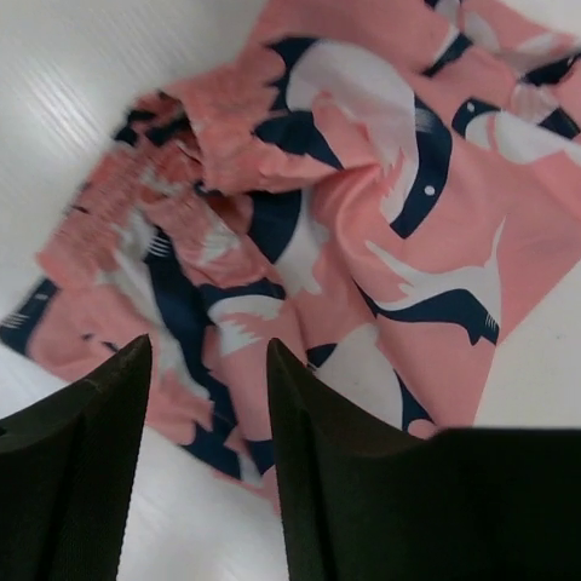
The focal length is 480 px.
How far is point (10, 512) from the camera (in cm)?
5.7
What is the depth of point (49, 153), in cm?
29.4
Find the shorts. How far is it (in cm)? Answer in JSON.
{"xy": [337, 242], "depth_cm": 22.2}
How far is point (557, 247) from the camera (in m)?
0.244
